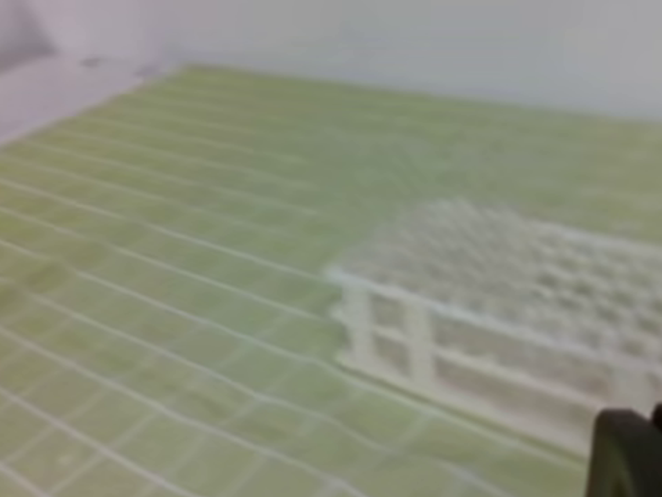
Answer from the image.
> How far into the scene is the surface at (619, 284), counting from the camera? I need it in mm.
429
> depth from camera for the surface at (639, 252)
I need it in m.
0.450
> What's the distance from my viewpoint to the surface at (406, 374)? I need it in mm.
468
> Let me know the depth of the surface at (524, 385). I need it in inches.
16.1
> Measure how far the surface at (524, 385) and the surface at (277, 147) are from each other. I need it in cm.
48.8
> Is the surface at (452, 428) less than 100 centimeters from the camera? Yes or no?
Yes
